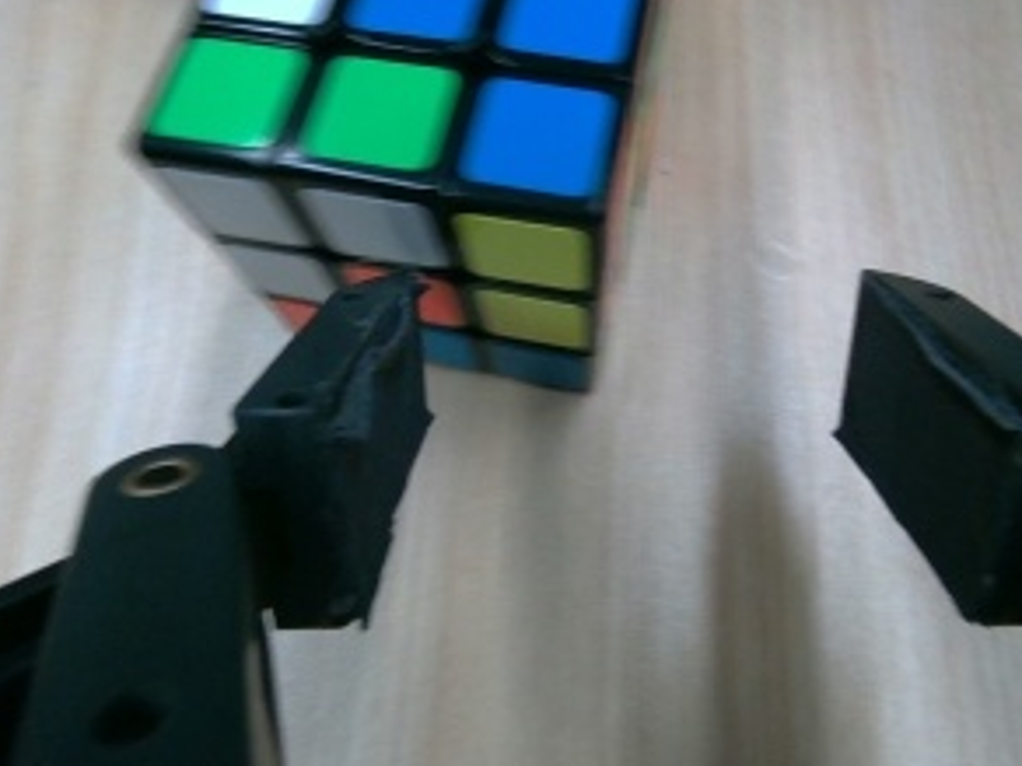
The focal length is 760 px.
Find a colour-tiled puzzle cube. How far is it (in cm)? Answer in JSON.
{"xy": [386, 131], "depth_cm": 8.4}
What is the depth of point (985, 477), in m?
0.073
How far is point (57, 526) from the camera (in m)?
0.125
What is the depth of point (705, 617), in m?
0.119
